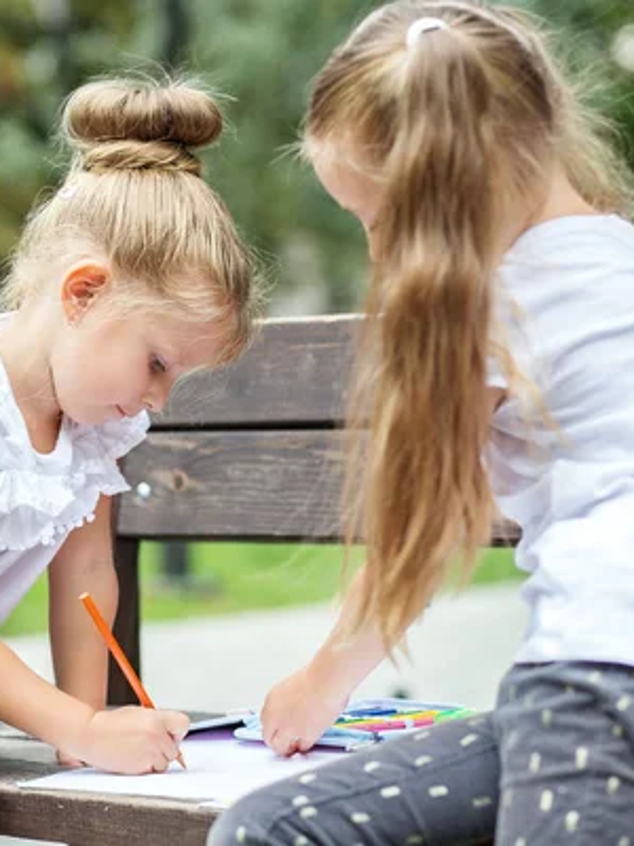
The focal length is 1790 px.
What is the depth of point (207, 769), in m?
2.139
